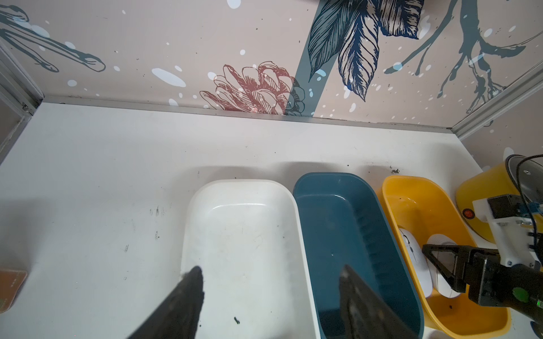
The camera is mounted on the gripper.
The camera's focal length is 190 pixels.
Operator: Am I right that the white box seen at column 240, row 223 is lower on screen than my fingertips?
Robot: No.
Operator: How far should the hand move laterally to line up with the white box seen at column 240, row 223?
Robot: 5.1 cm left.
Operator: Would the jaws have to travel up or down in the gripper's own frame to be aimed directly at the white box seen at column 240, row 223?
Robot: Down.
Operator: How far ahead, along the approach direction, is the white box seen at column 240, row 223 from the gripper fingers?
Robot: Around 19.2 cm.
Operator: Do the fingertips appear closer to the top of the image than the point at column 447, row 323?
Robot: Yes.
